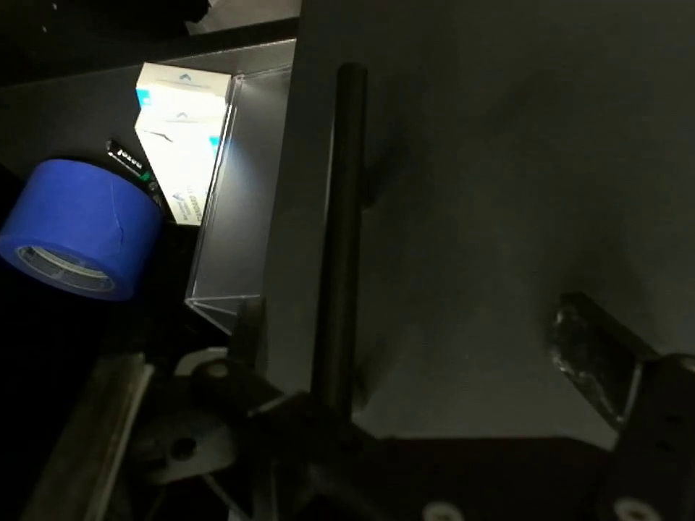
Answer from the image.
distance from camera to the point at (162, 43) (inches) ... 12.9
farther one between the point at (226, 437) and the point at (559, 205) ... point at (559, 205)
depth of the point at (258, 38) (inches) ... 12.2
d(the point at (226, 437), the point at (162, 43)) (inches) ... 11.6
proximity winner the point at (643, 169) vs the point at (368, 446) ... point at (368, 446)
the point at (314, 416) distance to camera (inches) ... 3.6
